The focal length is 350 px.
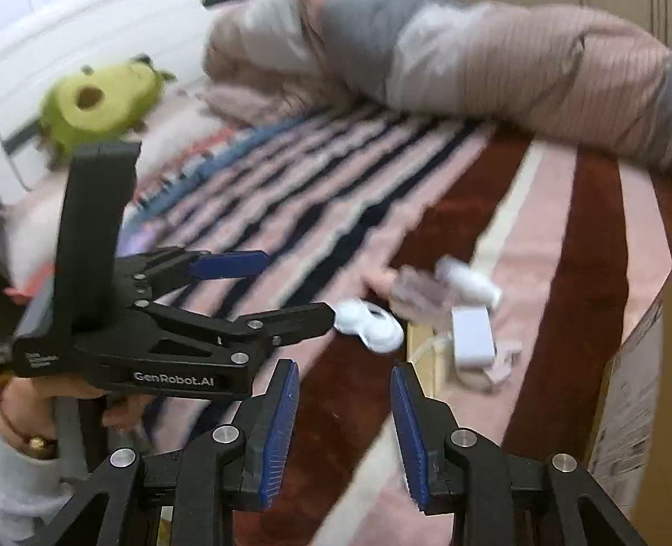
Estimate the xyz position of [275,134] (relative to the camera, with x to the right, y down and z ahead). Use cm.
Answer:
(-12.5, -28.9, 67.3)

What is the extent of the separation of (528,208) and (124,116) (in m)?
0.876

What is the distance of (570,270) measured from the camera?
26.1 centimetres

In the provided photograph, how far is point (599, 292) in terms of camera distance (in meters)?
0.234

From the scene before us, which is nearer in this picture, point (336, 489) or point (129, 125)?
point (336, 489)

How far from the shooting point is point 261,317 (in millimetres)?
165

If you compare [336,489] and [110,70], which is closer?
[336,489]

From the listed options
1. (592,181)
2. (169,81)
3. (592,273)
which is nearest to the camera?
(592,273)

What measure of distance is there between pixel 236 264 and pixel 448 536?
23.3cm

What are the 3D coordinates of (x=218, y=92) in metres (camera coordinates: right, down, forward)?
(-0.279, -0.430, 0.706)

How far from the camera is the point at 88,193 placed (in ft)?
0.355

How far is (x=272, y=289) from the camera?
33.6 centimetres

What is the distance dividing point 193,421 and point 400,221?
282 millimetres

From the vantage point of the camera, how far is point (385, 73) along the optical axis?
54.2cm

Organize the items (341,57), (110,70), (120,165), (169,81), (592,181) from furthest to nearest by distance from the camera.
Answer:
(169,81)
(110,70)
(341,57)
(592,181)
(120,165)

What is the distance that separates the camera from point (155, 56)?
0.841 meters

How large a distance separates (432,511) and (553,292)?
0.250m

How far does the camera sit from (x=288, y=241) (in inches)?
15.32

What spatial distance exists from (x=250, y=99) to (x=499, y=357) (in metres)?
0.748

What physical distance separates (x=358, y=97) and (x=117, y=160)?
73.2 centimetres

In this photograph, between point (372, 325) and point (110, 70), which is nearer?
point (372, 325)

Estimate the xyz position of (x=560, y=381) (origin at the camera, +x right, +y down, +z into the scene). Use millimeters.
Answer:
(159, 76, 199)

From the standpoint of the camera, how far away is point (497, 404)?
20.5cm
